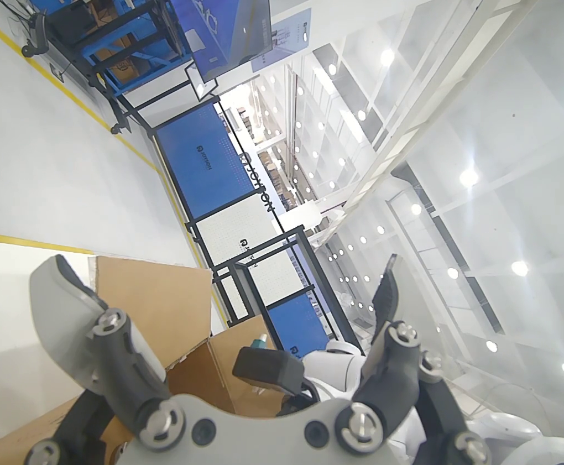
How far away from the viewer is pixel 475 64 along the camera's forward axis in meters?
4.581

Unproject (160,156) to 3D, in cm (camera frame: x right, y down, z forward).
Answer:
(-176.2, -110.0, 373.9)

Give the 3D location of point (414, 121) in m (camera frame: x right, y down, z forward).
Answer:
(2.523, -2.109, 5.244)

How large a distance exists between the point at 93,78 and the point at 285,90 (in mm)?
4621

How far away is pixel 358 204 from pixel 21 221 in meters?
7.437

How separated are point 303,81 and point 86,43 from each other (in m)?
5.116

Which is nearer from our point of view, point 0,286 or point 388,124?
point 0,286

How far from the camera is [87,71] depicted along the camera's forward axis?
2.292 metres

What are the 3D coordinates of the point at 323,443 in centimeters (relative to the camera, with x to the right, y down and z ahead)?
(1.0, 4.7, 5.7)

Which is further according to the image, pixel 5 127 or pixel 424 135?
pixel 424 135

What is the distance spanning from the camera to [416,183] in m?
6.326

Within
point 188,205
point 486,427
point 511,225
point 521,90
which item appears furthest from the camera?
point 511,225

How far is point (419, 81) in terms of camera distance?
494.6 centimetres

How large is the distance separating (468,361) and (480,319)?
1.229m

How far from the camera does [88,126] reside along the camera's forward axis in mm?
2074

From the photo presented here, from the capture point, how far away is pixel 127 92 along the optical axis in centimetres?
299.2

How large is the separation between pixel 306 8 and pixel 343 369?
13.964ft

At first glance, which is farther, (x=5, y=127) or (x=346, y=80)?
(x=346, y=80)

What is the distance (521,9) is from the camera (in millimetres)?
3666

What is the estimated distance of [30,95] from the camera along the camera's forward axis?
149.6 centimetres

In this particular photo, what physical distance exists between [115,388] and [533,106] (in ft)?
19.725

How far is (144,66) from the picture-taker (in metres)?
2.849

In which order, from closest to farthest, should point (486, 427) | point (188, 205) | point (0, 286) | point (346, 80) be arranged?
point (0, 286) → point (486, 427) → point (188, 205) → point (346, 80)
